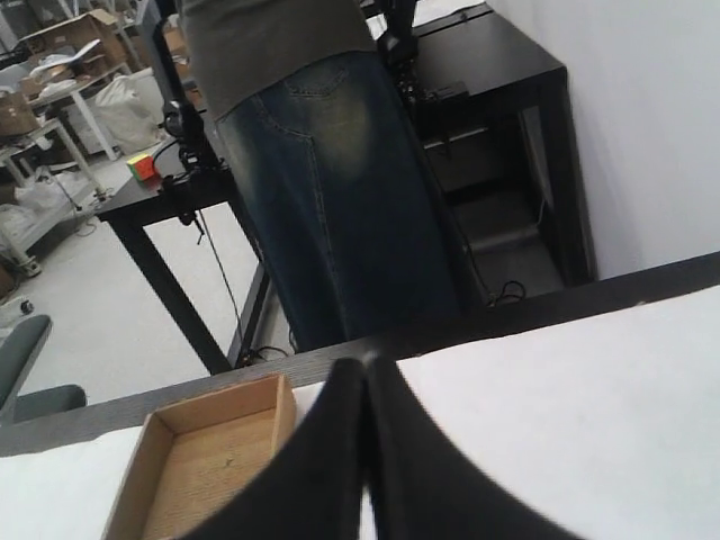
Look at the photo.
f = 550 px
the surface at (29,286) depth value ... 10.3 ft
farther from viewpoint the surface at (163,263) vs the surface at (546,153) ... the surface at (163,263)
distance from camera to the surface at (494,329) ... 1.9 ft
distance from camera to the surface at (414,272) ... 4.1 ft
closer one (the surface at (501,172), the surface at (325,414)) ... the surface at (325,414)
